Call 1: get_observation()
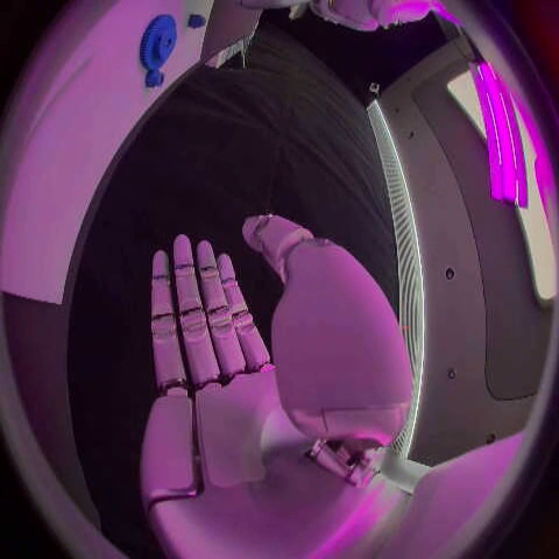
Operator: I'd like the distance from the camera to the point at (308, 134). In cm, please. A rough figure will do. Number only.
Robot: 77
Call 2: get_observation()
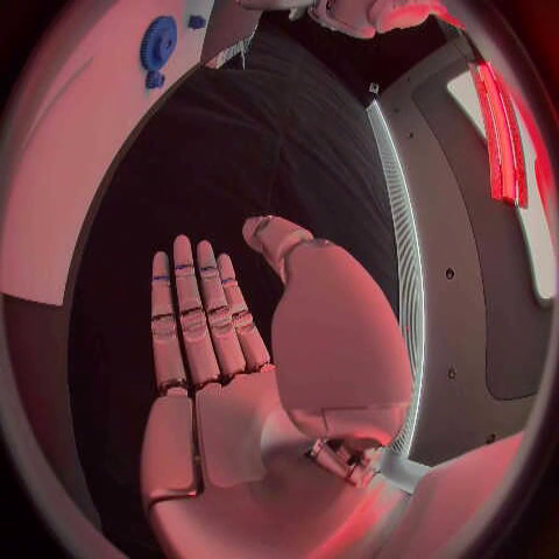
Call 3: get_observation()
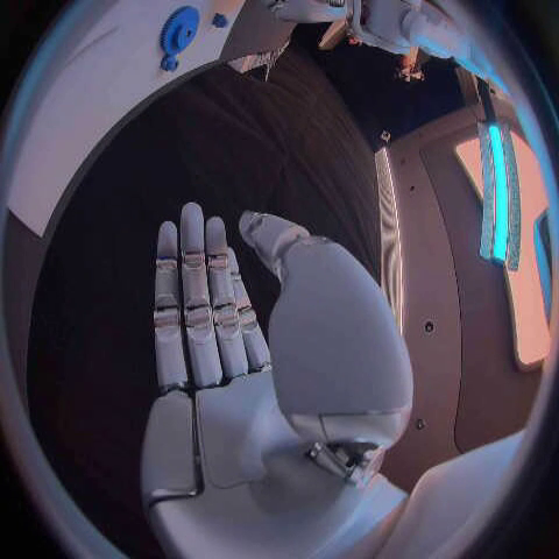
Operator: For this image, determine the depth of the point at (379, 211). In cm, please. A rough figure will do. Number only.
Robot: 143
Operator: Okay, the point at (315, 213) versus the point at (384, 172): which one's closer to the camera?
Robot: point at (315, 213)
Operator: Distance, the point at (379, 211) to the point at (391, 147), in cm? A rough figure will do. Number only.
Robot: 115
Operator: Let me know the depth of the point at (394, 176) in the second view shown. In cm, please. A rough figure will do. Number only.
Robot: 123
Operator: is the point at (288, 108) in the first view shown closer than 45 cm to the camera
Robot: No
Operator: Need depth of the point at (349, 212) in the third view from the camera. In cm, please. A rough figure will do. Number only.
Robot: 103
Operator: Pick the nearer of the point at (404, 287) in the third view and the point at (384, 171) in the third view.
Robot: point at (404, 287) in the third view
